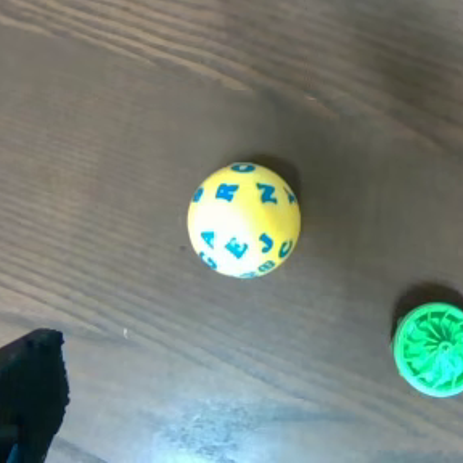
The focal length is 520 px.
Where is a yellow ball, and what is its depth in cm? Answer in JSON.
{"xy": [245, 208], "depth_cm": 28.1}
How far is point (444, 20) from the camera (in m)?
0.388
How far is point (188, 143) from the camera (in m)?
0.358
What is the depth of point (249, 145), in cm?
35.9
